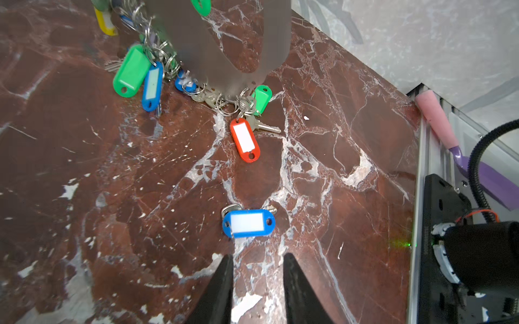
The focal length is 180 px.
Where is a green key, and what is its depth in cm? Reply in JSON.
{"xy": [130, 76], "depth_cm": 17.4}
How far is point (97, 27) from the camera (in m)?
0.200
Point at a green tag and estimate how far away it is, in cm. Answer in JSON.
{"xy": [262, 93], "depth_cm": 21.9}
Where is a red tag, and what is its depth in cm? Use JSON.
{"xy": [244, 137], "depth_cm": 19.3}
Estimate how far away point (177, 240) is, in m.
0.148
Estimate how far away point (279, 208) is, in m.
0.183
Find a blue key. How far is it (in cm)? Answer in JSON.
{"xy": [253, 223], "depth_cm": 16.4}
